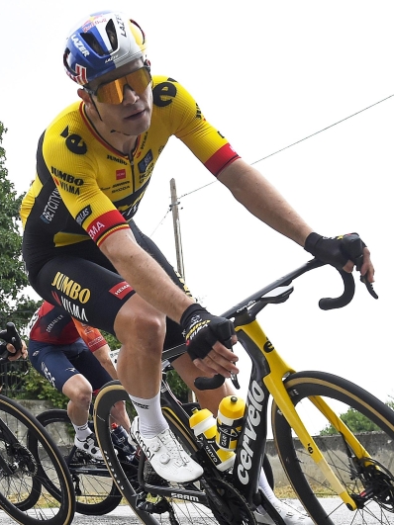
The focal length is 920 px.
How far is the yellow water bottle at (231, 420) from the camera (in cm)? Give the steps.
Edges: (234, 395), (224, 449)
Physical span ≈ 23.0 cm
Span in the image = √((234 − 224)² + (449 − 395)²) = 55 px
Depth = focal length × physical span / span in the image = 920 × 23.0 / 55 = 384.7 cm
